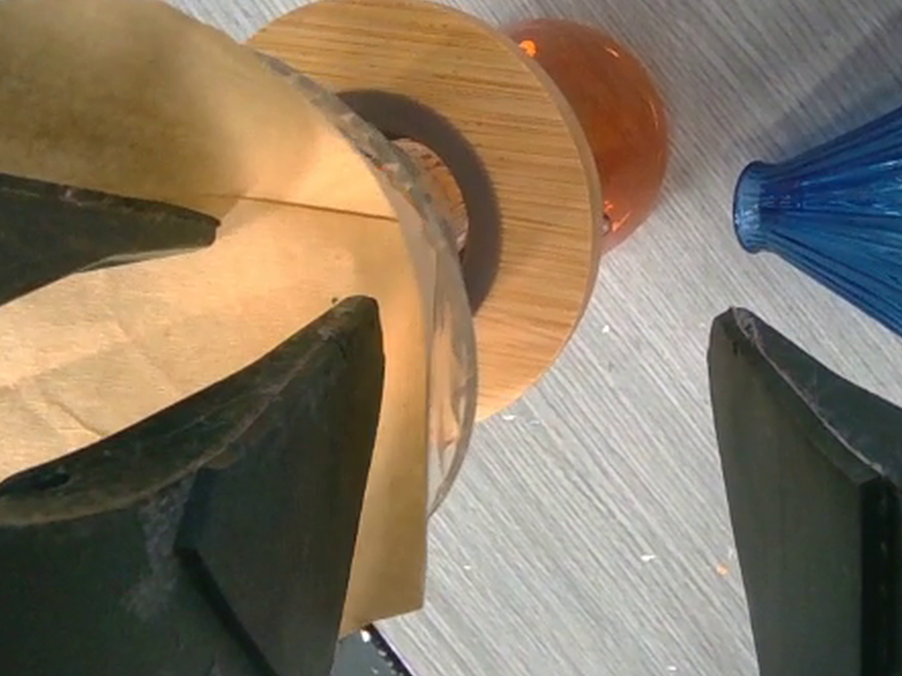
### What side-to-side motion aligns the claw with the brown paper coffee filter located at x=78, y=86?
Left by 0.069 m

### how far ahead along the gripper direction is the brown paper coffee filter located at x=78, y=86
0.016 m

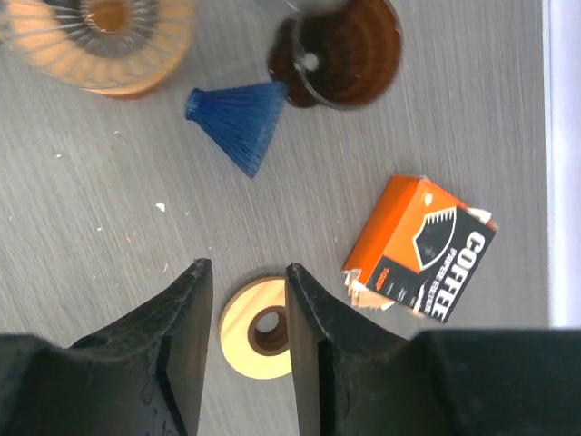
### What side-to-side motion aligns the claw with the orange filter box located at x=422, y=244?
Right by 0.189 m

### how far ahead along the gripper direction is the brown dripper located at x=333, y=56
0.302 m

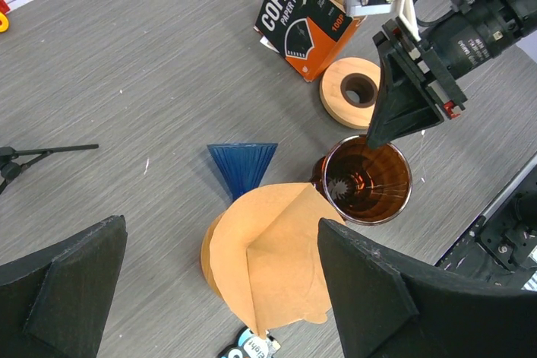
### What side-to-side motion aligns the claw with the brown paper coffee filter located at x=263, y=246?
Right by 0.037 m

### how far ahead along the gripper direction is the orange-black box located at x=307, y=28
0.383 m

